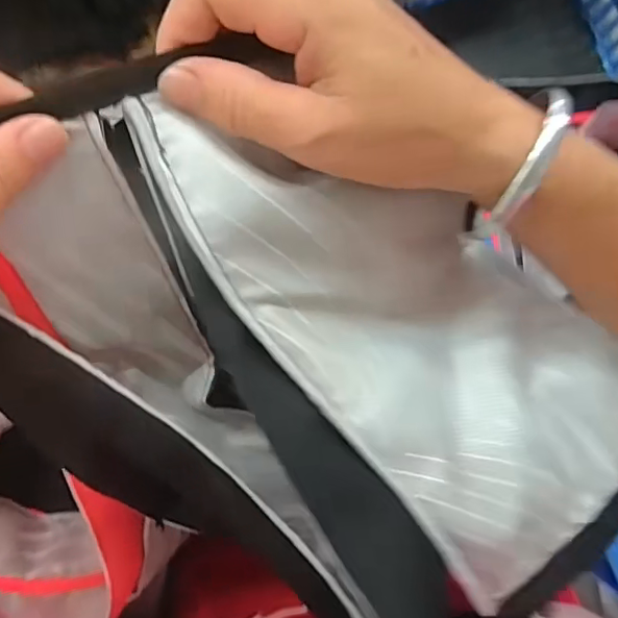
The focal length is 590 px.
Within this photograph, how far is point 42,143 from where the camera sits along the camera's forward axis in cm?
19.2

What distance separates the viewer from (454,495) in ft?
0.799

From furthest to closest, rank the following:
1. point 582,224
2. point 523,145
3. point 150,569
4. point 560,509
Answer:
point 150,569
point 560,509
point 582,224
point 523,145

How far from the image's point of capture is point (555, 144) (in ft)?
0.686

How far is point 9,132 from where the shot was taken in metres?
0.187

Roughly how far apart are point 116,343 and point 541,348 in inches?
7.75

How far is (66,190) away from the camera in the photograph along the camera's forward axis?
212mm

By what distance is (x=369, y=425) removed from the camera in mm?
233

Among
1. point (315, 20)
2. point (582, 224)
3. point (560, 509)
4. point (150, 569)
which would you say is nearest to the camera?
point (315, 20)

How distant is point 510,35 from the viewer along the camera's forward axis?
1.133m

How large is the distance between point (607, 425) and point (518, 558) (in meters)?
0.071

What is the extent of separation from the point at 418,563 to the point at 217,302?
124 millimetres

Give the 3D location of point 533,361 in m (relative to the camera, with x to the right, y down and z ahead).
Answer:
(0.103, 0.023, 0.283)

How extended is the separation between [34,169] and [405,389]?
6.61 inches

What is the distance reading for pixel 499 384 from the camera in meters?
0.271

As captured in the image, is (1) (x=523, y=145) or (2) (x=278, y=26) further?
(1) (x=523, y=145)

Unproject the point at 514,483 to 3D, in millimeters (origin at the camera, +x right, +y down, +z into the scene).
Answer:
(84, 72, 255)

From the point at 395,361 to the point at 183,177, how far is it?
11.7 centimetres

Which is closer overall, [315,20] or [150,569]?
[315,20]

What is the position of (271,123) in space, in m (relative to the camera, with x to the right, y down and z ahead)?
(-0.013, -0.063, 0.196)

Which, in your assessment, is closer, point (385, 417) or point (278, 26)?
point (278, 26)

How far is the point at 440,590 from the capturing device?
23.5 centimetres

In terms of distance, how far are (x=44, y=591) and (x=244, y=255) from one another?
313 mm
